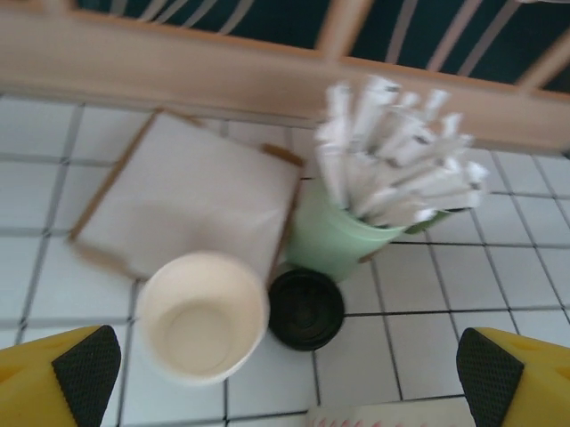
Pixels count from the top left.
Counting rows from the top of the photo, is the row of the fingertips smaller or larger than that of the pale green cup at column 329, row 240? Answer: The row number is larger for the fingertips.
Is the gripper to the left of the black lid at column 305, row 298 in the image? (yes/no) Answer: Yes.
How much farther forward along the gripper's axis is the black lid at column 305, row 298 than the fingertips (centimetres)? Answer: Roughly 25.3 centimetres.
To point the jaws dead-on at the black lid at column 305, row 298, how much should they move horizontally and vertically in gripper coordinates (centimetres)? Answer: Go 2.3 centimetres to the right and 19.4 centimetres down.
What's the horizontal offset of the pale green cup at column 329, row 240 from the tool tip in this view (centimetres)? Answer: Should be 4.3 centimetres to the right.
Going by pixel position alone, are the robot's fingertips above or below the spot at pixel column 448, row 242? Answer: In the image, the robot's fingertips are below the spot at pixel column 448, row 242.
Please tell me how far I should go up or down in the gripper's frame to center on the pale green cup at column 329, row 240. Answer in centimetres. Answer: Move 10.6 centimetres down.
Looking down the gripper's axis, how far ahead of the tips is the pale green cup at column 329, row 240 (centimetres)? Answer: Roughly 23.4 centimetres.
